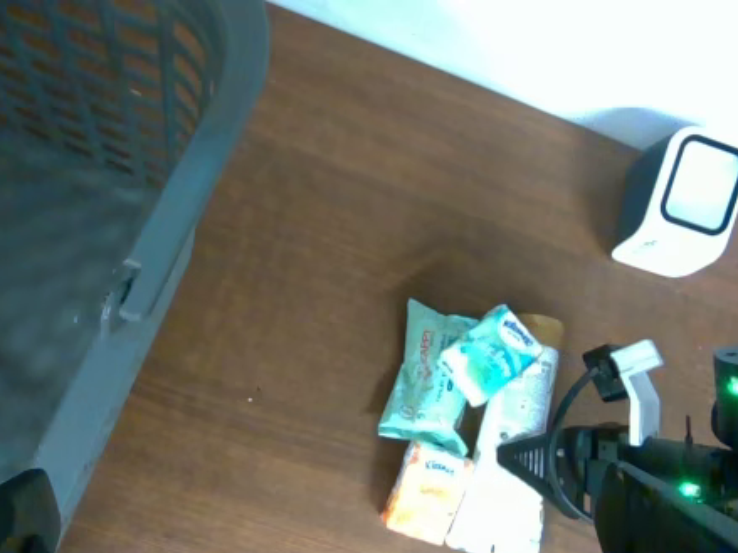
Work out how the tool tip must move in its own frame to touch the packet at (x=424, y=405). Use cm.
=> Move 8.1 cm right, 21.5 cm down and 31.6 cm forward.
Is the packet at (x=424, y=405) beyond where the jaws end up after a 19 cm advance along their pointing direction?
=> Yes
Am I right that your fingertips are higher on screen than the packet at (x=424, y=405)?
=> No.
